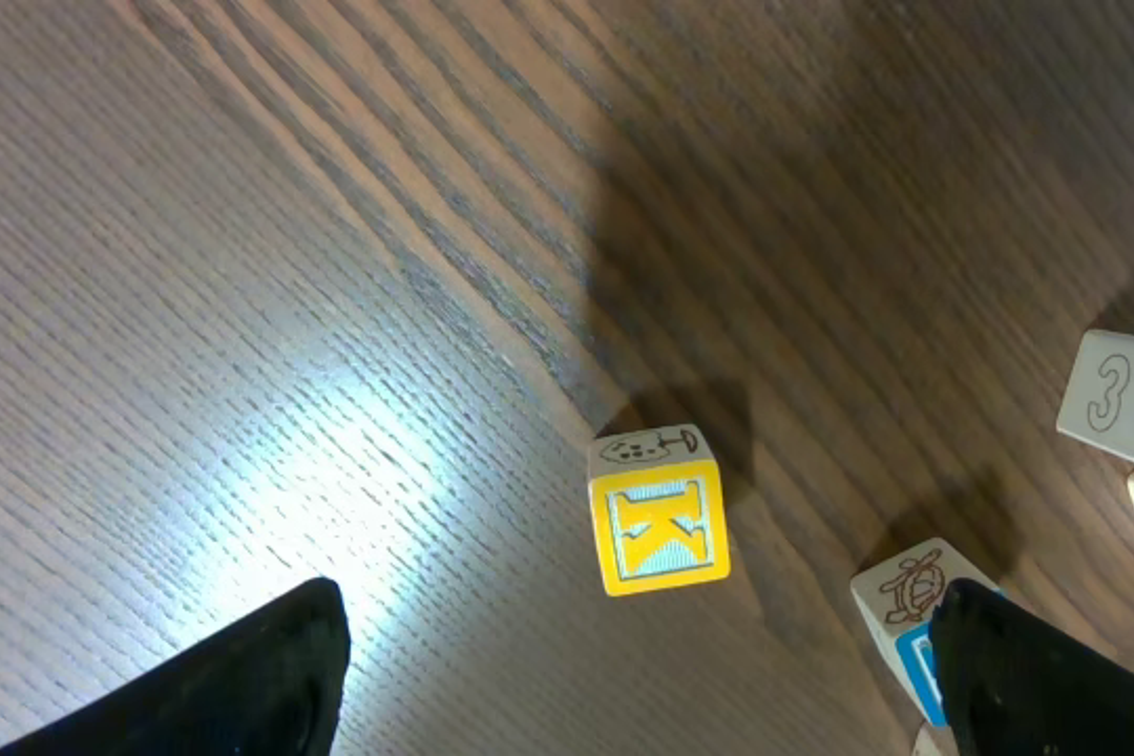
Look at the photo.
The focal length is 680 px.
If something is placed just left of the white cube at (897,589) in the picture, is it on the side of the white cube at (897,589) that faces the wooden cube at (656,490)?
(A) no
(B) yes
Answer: B
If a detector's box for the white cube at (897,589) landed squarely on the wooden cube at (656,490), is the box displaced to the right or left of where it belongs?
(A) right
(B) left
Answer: B
